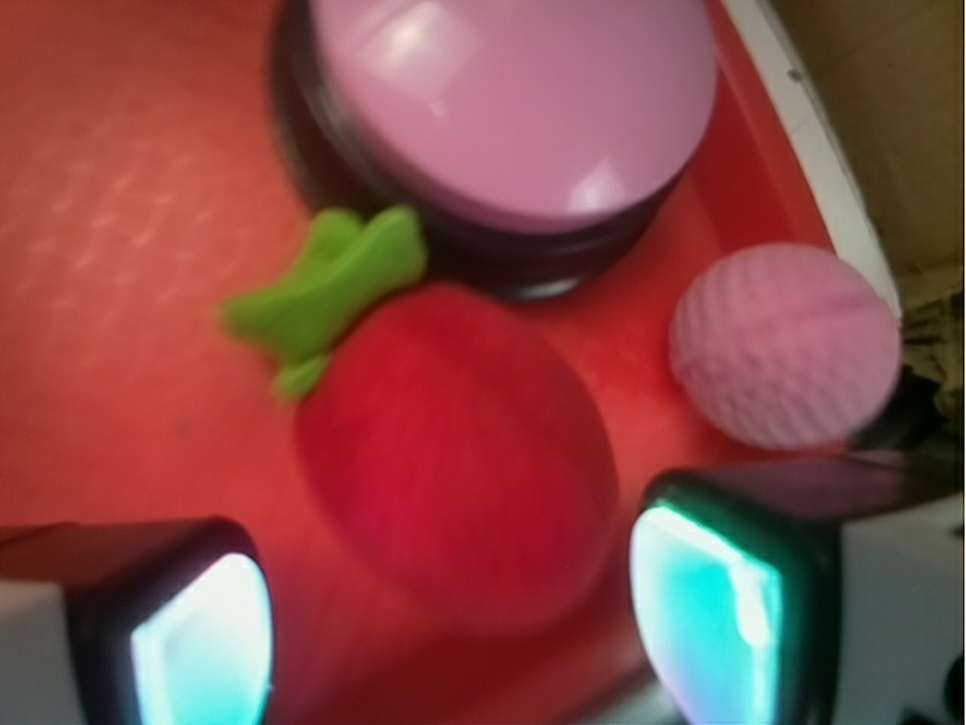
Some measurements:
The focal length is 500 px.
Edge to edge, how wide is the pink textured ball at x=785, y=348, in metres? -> Around 0.038 m, I'd say.
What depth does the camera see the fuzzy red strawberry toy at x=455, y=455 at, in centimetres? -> I'd estimate 6.4 cm.
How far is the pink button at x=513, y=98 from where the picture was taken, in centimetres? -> Estimated at 7.7 cm.
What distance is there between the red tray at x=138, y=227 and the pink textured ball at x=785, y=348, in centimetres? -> ~12.0 cm
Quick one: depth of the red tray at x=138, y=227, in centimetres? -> The red tray at x=138, y=227 sits about 9.2 cm away.
